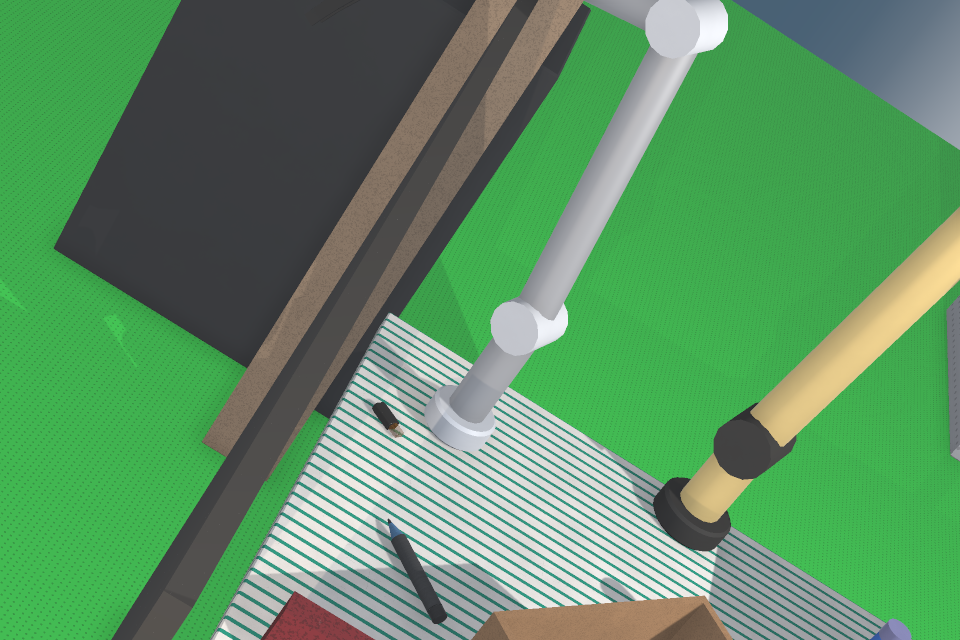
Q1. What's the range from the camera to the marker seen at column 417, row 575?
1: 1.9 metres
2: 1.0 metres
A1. 1

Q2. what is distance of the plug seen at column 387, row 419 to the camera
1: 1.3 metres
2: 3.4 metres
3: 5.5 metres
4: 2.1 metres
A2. 4

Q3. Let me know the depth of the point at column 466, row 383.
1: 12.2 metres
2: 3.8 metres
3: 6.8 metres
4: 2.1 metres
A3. 4

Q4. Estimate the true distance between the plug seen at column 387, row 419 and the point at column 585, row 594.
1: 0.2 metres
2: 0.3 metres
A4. 2

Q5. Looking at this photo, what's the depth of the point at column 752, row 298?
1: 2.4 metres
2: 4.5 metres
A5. 2

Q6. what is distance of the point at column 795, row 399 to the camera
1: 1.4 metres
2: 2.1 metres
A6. 2

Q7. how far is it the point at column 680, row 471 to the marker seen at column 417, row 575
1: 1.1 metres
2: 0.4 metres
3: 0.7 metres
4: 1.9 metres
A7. 4

